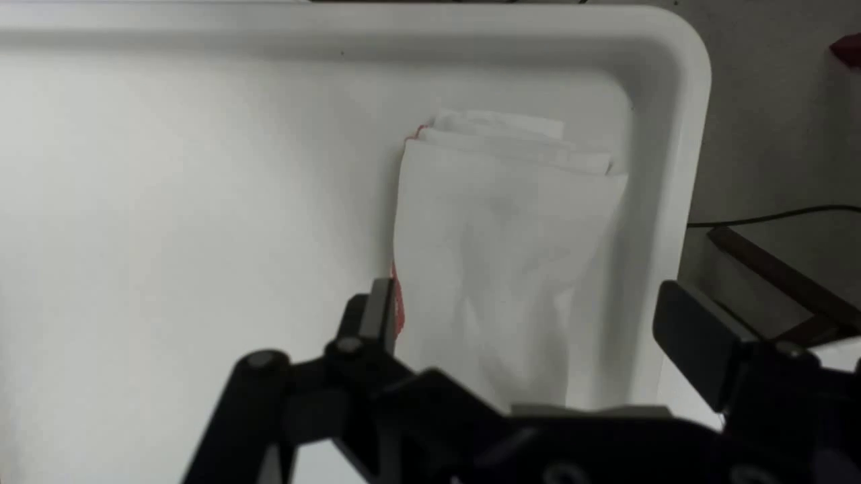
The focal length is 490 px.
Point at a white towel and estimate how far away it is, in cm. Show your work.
Pixel: (503, 217)
Edge pixels: (394, 241), (573, 291)
Apparent size = √((573 − 394)² + (291 − 241)²) = 186 px
True size ≈ 8.8 cm
Distance from the camera = focal length × true size ÷ apparent size = 490 × 8.8 ÷ 186 = 23.2 cm
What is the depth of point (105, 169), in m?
0.257
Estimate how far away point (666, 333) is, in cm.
15.6
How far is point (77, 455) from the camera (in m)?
0.305
